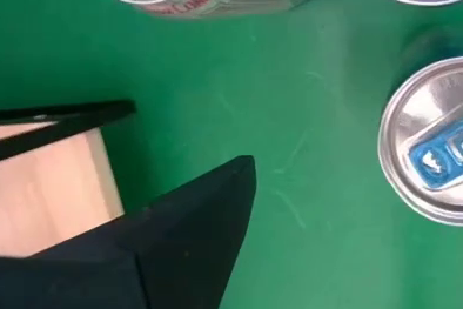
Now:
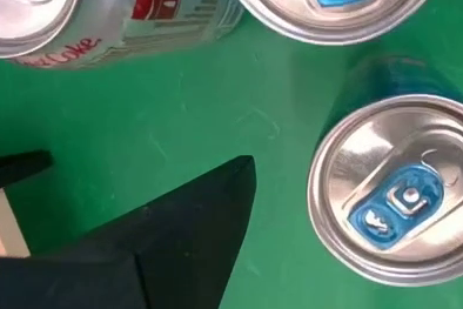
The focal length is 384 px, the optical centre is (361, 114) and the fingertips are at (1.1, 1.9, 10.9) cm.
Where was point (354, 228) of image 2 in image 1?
[411, 164]
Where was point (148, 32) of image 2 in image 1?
out of view
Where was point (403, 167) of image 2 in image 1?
out of view
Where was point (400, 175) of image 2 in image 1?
[462, 125]
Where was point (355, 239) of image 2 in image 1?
[409, 174]
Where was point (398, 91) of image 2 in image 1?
out of view
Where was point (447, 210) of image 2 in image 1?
out of view
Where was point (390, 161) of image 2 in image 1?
[456, 112]
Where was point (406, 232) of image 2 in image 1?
[456, 176]
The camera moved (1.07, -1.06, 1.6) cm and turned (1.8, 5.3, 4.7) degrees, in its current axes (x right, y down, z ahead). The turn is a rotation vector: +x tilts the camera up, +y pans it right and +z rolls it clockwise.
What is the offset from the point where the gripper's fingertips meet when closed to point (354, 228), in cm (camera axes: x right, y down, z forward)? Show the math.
In image 1: (411, 164)
Lens distortion: small
Without the rotation = (411, 164) rotated by (-1.8, -5.3, -4.7) degrees = (380, 173)
Shift in y = 173 - 228 = -55 px
Pixels from centre = 173 - 114 = 59 px
Depth = (focal length * move down - pixels from centre * move ahead) / shift = (384 * (-1.06) - 59 * 1.6) / (-55) = (-407.04 - 94.4) / (-55) = -501.44 / (-55) = 9.1 cm
Right of the camera = (x - centre x) * depth / focal length = (354 - 361) * 9.1 / 384 = -0.2 cm
Down from the camera = (y - centre y) * depth / focal length = (228 - 114) * 9.1 / 384 = 2.7 cm
From the fingertips = (right, down, depth) - fingertips = (-0.2, 2.7, 9.1) - (1.1, 1.9, 10.9) = (-1.3, 0.8, -1.8) cm
Would the fingertips close on that exact spot? yes
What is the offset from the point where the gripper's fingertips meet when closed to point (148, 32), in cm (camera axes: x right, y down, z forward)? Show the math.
In image 1: out of view, so can't triangulate
Depth ~ 12.4 cm
Right of the camera = (x - centre x) * depth / focal length = (148 - 361) * 12.4 / 384 = -6.9 cm
Down from the camera = (y - centre y) * depth / focal length = (32 - 114) * 12.4 / 384 = -2.6 cm
From the fingertips = (right, down, depth) - fingertips = (-6.9, -2.6, 12.4) - (1.1, 1.9, 10.9) = (-8.0, -4.5, 1.5) cm
Would the fingertips close on that exact spot? no
